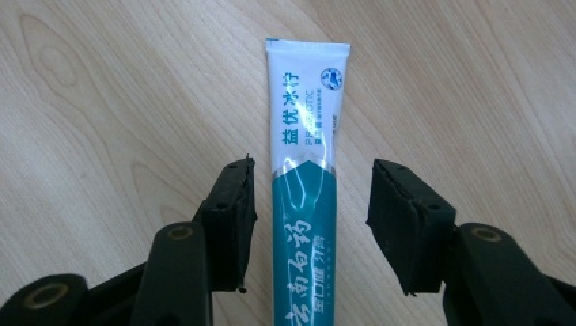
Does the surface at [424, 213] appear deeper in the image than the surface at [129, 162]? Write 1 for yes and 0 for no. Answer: 0
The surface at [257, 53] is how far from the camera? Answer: ~16.6 centimetres
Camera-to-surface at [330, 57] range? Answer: ~15.8 centimetres
